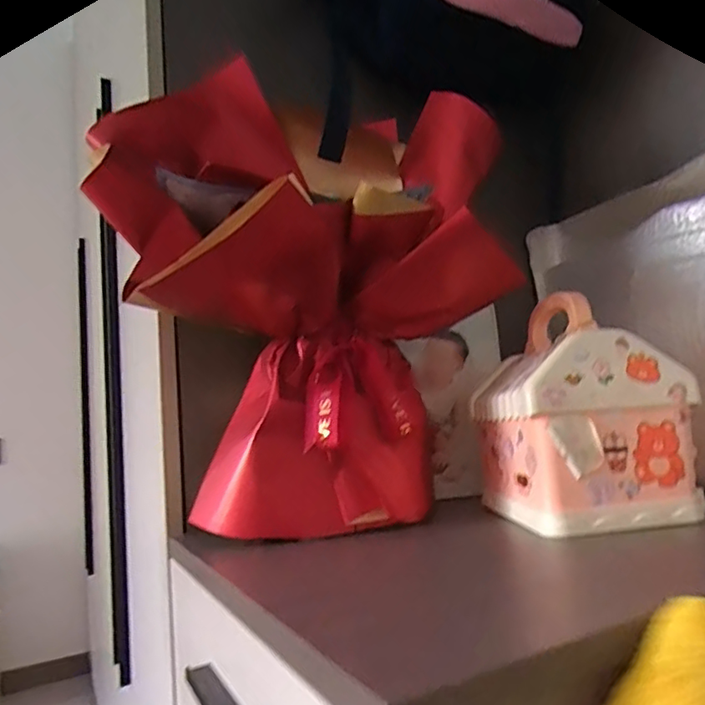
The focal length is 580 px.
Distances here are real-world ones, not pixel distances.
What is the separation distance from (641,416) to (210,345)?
1.387 ft

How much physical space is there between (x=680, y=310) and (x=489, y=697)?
18.95 inches

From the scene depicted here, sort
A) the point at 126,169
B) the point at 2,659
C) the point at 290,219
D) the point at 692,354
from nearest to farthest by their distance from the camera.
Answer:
the point at 290,219
the point at 126,169
the point at 692,354
the point at 2,659

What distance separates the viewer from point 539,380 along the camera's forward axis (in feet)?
1.483

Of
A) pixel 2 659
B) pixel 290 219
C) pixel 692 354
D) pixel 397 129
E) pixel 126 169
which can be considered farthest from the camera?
pixel 2 659

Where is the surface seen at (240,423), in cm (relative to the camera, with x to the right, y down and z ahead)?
(-10.7, 6.7, 55.3)

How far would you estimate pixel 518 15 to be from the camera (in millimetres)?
667

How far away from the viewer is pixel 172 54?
25.05 inches

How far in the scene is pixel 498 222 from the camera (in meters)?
0.831

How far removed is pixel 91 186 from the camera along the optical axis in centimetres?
42.8

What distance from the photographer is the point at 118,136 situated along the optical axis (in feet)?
1.589

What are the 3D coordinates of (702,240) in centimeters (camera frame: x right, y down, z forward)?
(34.1, -10.9, 56.4)

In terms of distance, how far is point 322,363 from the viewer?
1.718 ft

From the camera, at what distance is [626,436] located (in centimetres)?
45.3

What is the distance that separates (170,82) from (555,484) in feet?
1.863

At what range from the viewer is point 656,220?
0.608 meters

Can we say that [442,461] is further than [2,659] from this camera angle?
No

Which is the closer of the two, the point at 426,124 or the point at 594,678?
the point at 594,678

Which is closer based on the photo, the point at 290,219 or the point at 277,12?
the point at 290,219

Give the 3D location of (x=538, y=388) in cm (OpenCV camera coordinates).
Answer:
(14.4, 2.8, 44.9)

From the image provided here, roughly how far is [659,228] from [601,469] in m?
0.298

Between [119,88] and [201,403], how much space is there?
56.6 cm

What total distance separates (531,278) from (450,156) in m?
0.294
